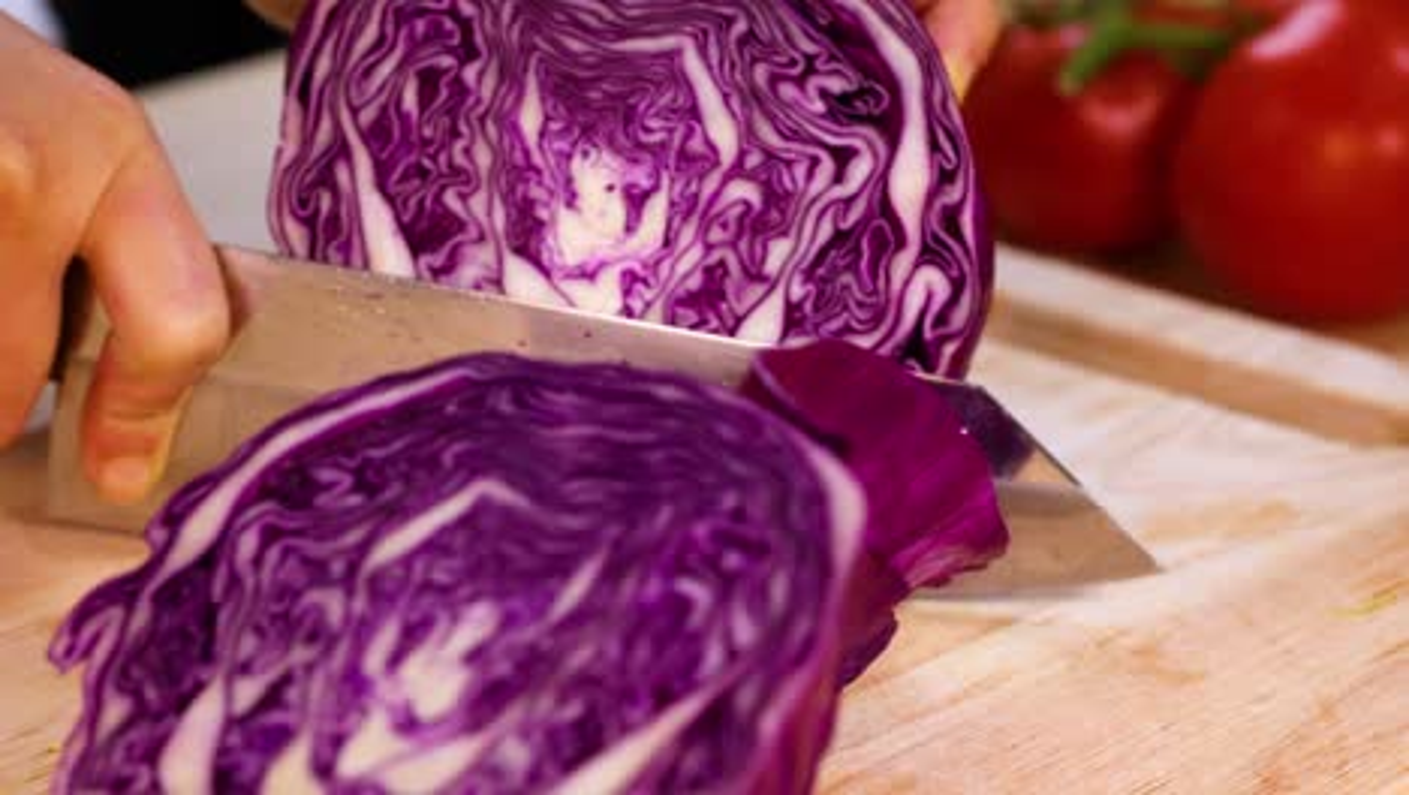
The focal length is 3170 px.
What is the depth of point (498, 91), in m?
0.573
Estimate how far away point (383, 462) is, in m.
0.472
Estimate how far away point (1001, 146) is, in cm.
80.2
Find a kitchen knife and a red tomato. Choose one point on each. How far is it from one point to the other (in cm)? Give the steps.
Kitchen knife: at (438, 320), depth ≈ 53.6 cm
Red tomato: at (1076, 143), depth ≈ 78.2 cm
Gap in the image plane ≈ 14.6 cm
Depth gap = 78.2 - 53.6 = 24.6 cm
Straight-line distance = √(gap in the image plane² + depth gap²) = √(14.6² + 24.6²) = 28.6 cm
